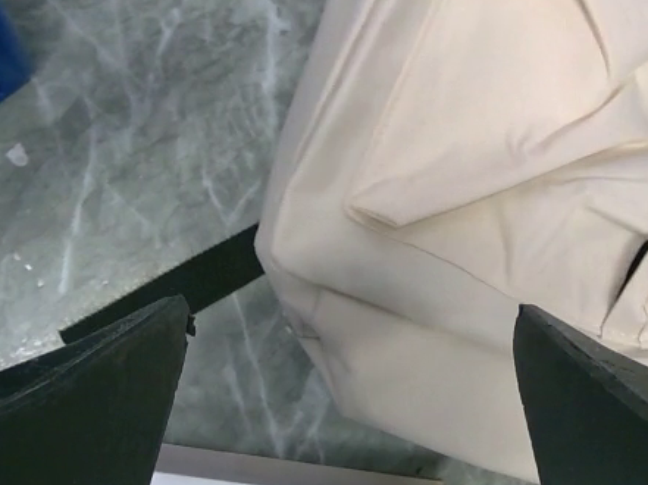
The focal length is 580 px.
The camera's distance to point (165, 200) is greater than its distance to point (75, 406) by 19.6 cm.
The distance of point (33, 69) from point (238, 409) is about 19.4 cm.
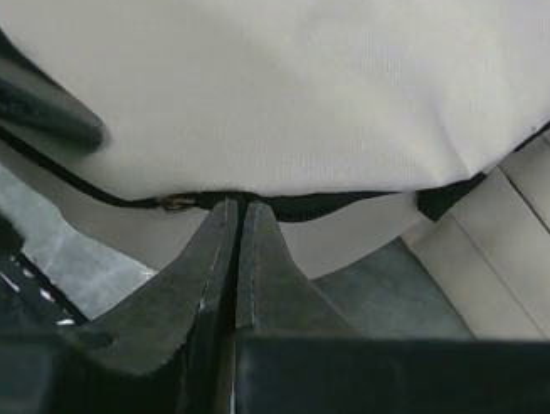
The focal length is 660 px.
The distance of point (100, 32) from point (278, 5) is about 5.6 cm.
